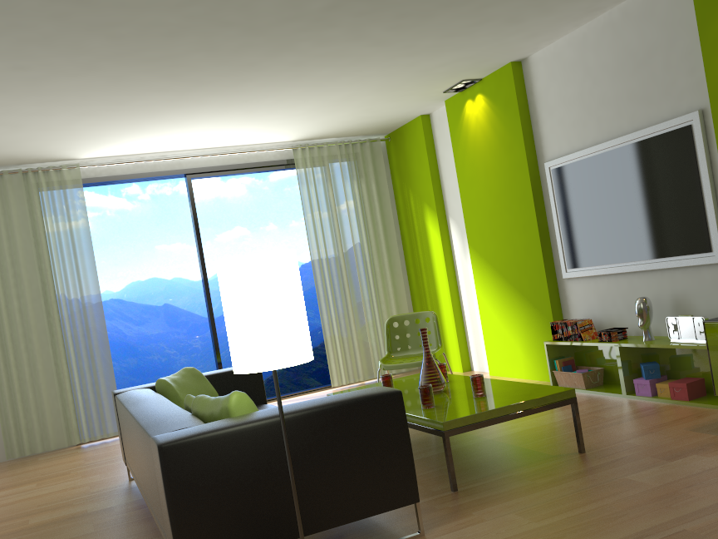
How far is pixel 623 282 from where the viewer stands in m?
5.32

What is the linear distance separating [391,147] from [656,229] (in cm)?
379

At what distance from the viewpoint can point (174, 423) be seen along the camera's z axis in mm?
3098

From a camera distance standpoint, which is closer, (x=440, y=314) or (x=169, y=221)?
(x=440, y=314)

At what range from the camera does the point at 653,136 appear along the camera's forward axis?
4834 mm

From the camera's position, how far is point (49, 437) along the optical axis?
663cm

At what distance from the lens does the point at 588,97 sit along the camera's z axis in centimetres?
538

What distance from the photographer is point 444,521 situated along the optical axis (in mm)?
3187

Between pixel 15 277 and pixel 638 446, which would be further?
pixel 15 277

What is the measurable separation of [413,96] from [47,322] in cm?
391

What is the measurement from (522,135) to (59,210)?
4211 mm

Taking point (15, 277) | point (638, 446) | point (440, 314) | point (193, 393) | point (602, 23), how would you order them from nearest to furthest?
point (638, 446), point (193, 393), point (602, 23), point (15, 277), point (440, 314)

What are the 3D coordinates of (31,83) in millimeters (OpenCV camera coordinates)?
(-2037, -1157, 4607)

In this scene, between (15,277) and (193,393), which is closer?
(193,393)

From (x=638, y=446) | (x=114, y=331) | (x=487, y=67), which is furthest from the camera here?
(x=114, y=331)

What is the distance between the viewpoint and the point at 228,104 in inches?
231

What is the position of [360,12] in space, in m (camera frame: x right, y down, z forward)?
(0.01, -1.50, 4.33)

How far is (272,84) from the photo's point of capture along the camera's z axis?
18.1ft

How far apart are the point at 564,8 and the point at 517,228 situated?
1918 millimetres

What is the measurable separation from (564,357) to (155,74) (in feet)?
12.1

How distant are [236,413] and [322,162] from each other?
5129mm

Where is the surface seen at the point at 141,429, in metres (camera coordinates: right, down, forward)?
(-0.97, 0.71, 3.26)

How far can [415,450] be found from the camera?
14.9ft
